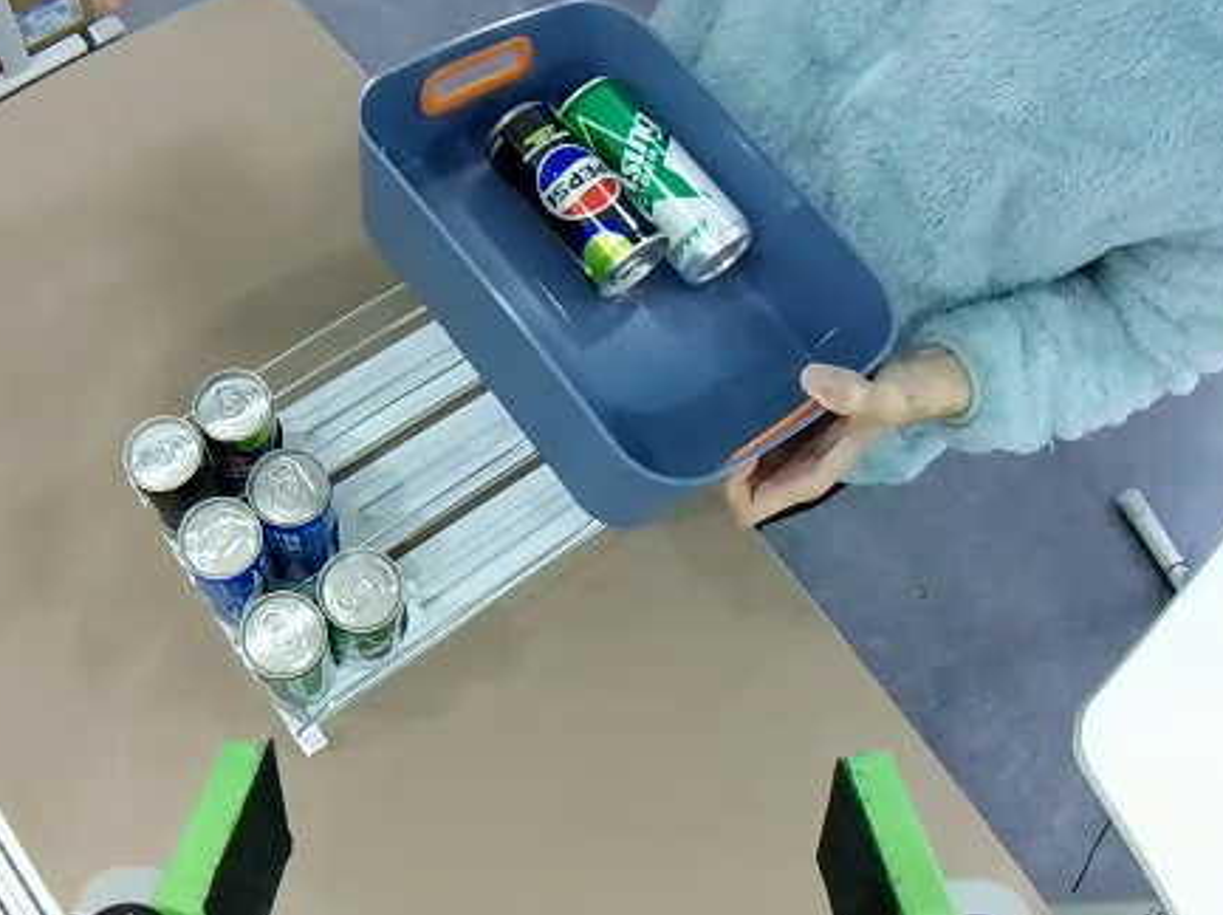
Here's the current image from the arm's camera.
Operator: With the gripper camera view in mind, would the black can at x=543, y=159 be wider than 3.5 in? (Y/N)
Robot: N
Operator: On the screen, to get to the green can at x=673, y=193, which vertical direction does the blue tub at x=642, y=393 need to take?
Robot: up
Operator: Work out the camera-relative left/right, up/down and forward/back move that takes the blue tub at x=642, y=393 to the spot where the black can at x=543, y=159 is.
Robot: left by 2.2 in; up by 5.2 in; back by 0.5 in
